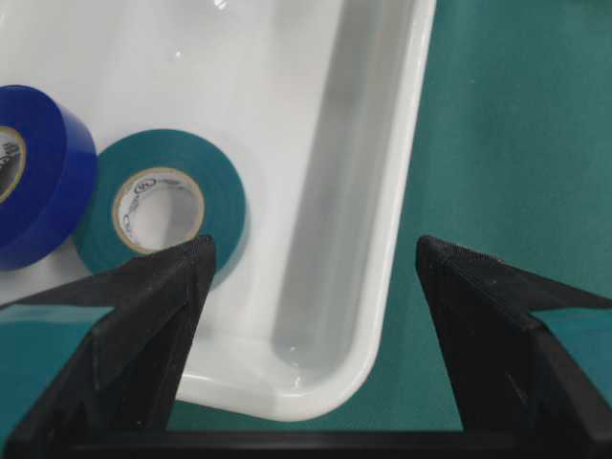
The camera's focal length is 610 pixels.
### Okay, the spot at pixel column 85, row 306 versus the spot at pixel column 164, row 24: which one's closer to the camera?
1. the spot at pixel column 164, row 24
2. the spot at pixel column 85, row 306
2.

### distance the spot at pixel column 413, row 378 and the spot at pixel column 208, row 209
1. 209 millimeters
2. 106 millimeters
2.

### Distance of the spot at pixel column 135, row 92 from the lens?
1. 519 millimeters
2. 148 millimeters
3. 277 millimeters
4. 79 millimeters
3.

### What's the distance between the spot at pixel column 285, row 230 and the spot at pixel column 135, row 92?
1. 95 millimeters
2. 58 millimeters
1.

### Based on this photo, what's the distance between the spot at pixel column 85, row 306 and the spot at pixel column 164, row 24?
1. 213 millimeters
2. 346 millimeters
1.

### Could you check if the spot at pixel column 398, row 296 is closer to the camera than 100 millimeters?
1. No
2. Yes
1.

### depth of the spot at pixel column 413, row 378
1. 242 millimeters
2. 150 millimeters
1.

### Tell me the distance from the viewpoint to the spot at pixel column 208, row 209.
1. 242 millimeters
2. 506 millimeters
1.

